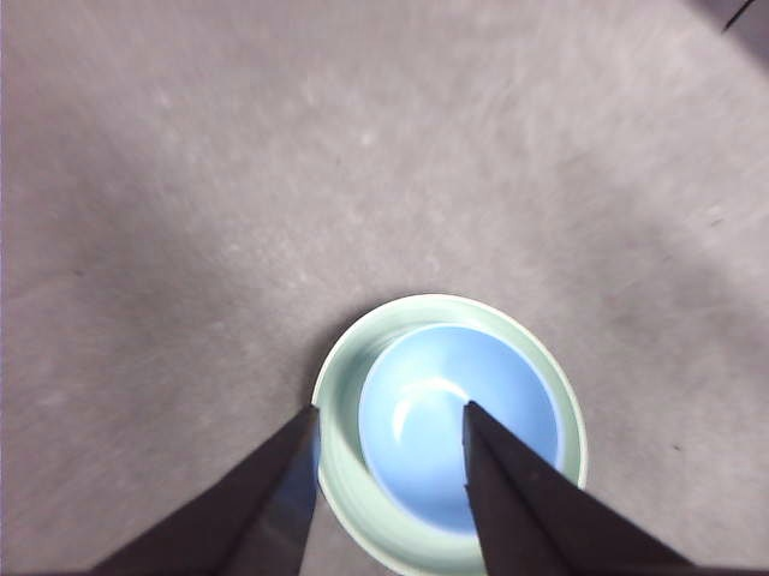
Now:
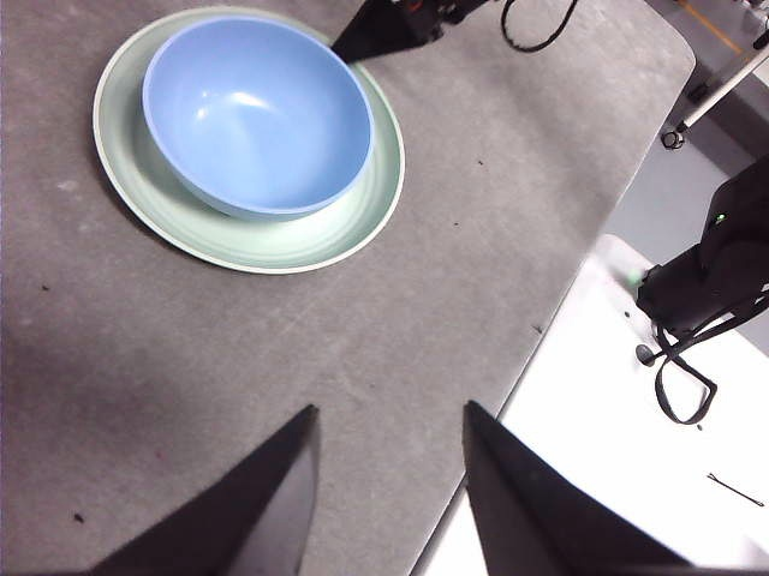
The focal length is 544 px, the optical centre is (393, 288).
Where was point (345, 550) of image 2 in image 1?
out of view
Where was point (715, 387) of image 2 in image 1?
out of view
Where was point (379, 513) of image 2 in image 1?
out of view
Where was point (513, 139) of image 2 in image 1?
[721, 415]
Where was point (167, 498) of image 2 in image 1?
out of view
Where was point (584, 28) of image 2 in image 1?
out of view
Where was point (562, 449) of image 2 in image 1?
out of view
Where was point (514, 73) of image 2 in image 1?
[730, 324]
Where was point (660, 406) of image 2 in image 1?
out of view
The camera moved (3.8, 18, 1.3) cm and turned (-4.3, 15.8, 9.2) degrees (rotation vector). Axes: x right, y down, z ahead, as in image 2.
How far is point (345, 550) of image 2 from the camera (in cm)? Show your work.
In image 1: out of view, so can't triangulate
Estimated depth ≈ 30.1 cm
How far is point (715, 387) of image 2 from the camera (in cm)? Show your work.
In image 1: out of view, so can't triangulate
Estimated depth ≈ 47.9 cm
